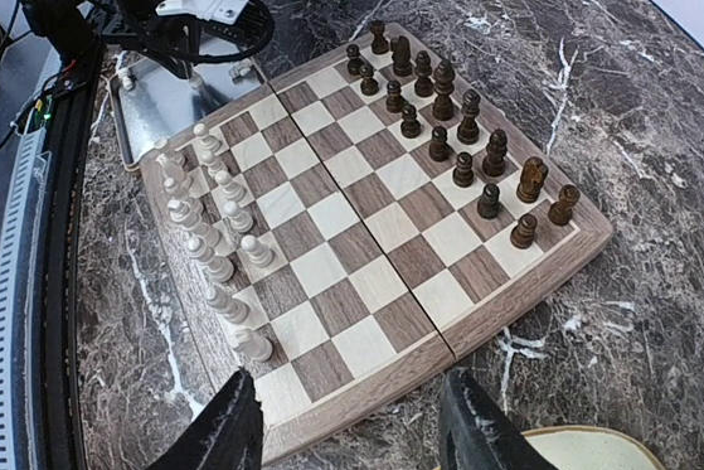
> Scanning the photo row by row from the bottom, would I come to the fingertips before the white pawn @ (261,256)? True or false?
true
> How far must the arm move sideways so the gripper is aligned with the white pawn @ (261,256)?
6.1 centimeters left
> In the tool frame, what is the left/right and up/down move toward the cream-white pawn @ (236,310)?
7.4 centimeters left / 10.8 centimeters down
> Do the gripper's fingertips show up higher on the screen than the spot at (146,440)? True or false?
true
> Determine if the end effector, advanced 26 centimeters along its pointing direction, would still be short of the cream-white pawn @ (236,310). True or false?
false
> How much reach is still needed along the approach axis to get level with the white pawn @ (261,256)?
17.3 centimeters
